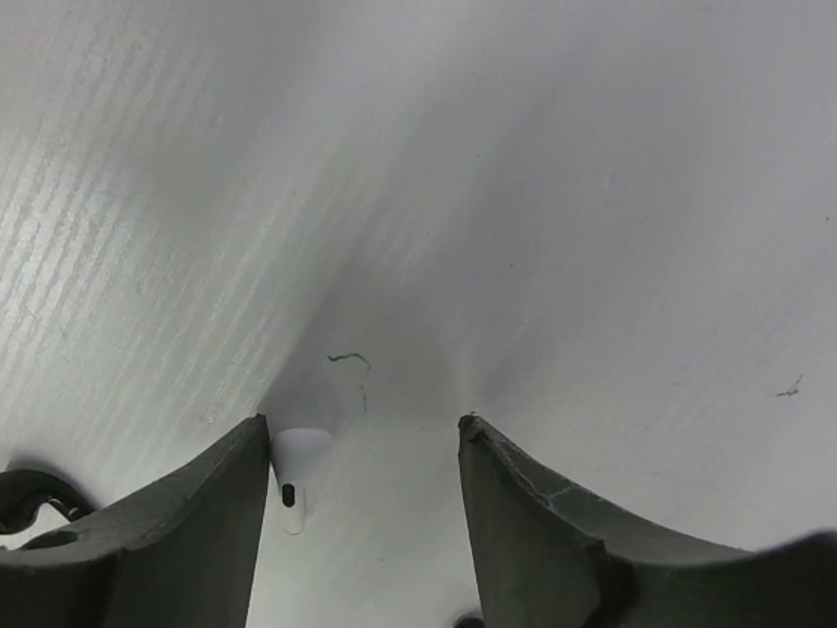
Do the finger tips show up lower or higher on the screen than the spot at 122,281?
lower
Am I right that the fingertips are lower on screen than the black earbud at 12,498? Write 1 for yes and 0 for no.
0
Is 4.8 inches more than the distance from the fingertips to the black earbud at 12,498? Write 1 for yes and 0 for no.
1
